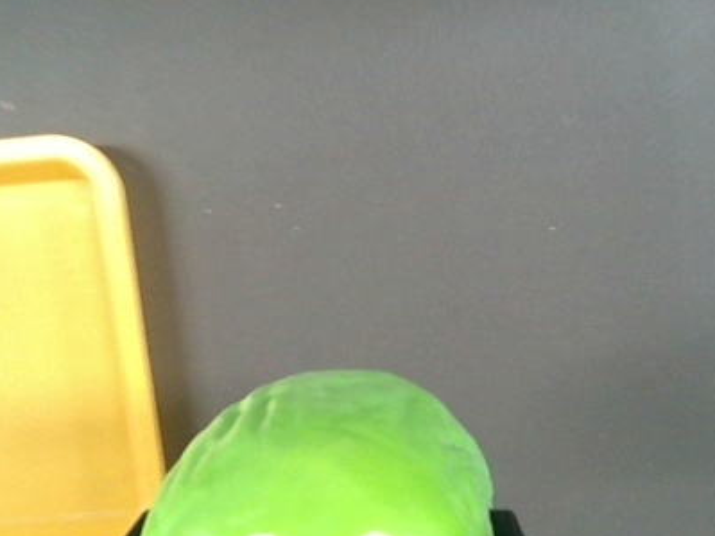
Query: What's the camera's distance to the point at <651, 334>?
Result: 425 mm
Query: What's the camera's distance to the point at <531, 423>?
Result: 433 mm
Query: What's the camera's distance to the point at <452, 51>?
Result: 412 mm
